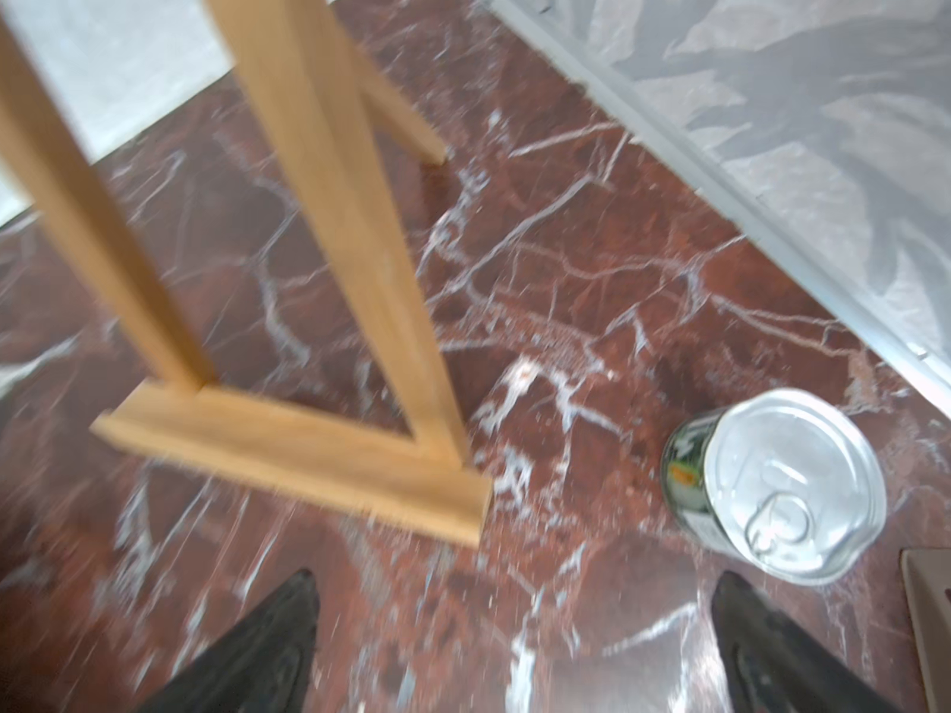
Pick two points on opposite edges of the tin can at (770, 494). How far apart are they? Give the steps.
Physical span ≈ 7.5 cm
Endpoints: (743, 560), (813, 395)
Apparent span = √((813 - 743)² + (560 - 395)²) = 179 px
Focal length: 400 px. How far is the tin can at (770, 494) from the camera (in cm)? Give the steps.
Distance from the camera = focal length · physical span / apparent span = 400 · 7.5 / 179 = 16.8 cm
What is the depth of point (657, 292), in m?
0.265
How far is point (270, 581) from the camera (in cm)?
23.0
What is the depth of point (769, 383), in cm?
24.8
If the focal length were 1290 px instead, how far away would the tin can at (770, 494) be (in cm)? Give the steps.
Distance from the camera = focal length · physical span / apparent span = 1290 · 7.5 / 179 = 54.1 cm
